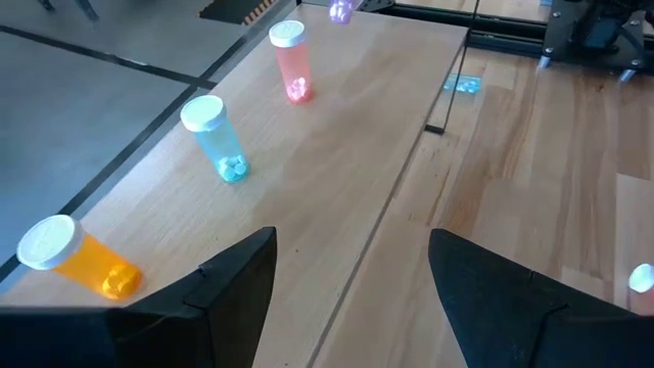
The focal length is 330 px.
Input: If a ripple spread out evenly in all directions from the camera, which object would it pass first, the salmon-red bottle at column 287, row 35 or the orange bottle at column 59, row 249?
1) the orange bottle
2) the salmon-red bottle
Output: 1
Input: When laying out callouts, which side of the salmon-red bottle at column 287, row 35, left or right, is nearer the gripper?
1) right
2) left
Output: 1
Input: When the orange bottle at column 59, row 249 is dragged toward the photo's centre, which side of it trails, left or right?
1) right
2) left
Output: 2
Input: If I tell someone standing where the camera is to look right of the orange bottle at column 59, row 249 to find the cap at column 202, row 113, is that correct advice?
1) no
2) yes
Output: 2
